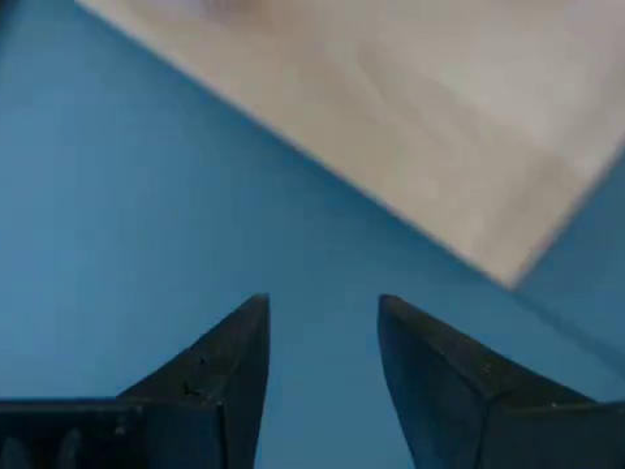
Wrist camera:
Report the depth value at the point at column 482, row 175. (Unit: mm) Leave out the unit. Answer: 221
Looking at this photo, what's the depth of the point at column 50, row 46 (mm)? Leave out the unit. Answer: 297
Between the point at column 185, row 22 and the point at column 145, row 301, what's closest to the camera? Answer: point at column 185, row 22
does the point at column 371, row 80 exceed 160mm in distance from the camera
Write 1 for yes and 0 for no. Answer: 1
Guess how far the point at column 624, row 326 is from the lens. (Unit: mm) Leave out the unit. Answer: 282
